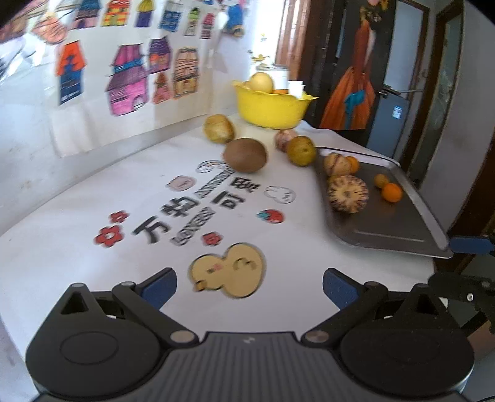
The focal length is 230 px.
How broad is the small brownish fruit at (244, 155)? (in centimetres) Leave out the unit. 6.3
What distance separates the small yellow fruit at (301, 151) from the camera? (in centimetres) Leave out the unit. 35.5
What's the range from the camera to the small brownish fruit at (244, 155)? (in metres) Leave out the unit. 0.311
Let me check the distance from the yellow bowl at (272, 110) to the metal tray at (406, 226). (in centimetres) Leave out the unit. 36.6
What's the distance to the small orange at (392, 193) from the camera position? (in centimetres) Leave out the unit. 30.9
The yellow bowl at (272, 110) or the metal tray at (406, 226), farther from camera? yellow bowl
